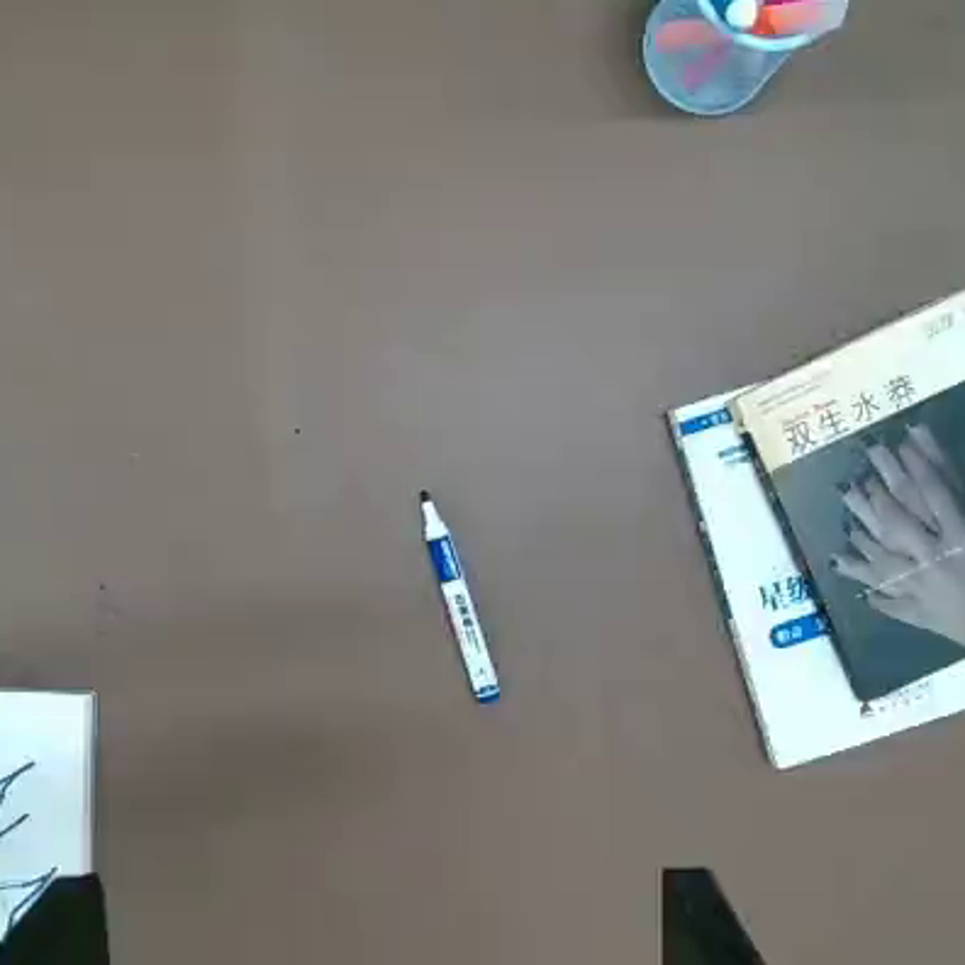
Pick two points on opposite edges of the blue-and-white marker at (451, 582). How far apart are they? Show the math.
Physical size: about 13.6 cm
Edge pixels: (423, 492), (490, 701)
Apparent size = sqrt((490 - 423)^2 + (701 - 492)^2) = 219 px
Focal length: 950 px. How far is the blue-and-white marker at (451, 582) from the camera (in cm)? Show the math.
Distance from the camera = focal length * physical size / apparent size = 950 * 13.6 / 219 = 59.0 cm
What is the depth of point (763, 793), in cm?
60.7
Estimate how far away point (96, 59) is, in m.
0.571
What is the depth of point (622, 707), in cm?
60.1
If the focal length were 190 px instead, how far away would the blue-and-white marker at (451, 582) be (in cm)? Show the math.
Distance from the camera = focal length * physical size / apparent size = 190 * 13.6 / 219 = 11.8 cm
